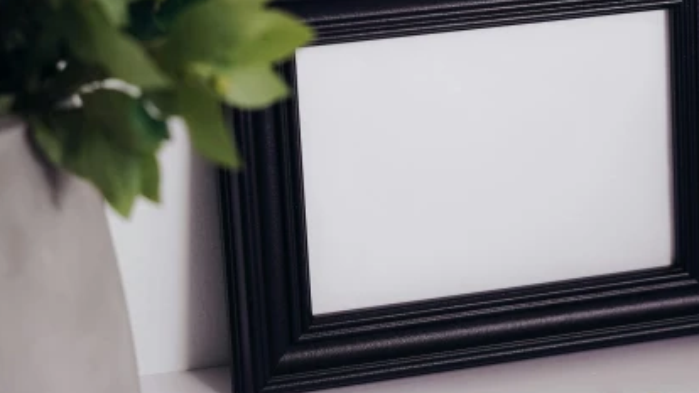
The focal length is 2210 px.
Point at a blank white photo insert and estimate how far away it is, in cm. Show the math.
Pixel: (487, 159)
Edge pixels: (308, 193), (669, 122)
Span in pixels = sqrt((669 - 308)^2 + (193 - 122)^2) = 368 px
True span: about 15.0 cm
Distance from the camera = focal length * true span / span in pixels = 2210 * 15.0 / 368 = 90.1 cm
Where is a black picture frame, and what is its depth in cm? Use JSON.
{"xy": [519, 311], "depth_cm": 90.7}
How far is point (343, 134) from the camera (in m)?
0.89
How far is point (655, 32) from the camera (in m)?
0.91
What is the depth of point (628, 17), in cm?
90.7
